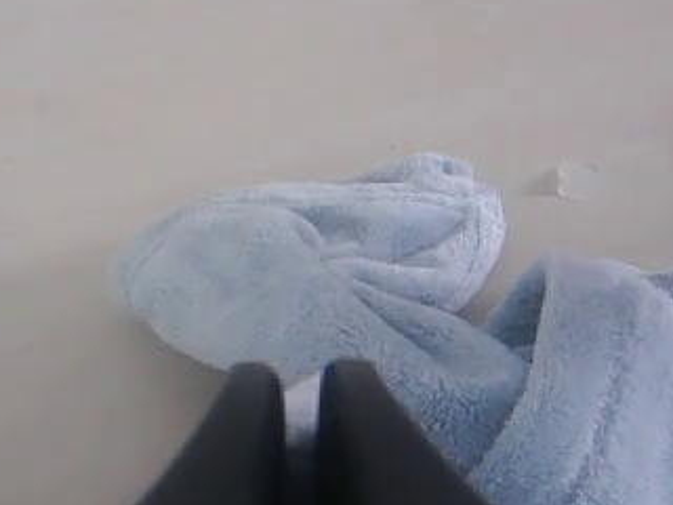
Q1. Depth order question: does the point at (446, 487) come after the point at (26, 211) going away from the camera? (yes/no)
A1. no

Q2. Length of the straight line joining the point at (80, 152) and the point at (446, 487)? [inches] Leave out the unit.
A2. 15.9

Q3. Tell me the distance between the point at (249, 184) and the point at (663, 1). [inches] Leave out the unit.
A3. 8.7

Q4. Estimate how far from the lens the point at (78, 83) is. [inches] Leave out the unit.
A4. 19.1

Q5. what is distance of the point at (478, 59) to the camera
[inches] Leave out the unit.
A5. 19.3

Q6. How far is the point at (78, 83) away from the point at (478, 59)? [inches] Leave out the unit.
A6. 7.5

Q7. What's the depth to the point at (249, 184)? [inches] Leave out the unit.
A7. 18.1

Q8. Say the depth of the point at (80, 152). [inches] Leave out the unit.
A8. 18.4

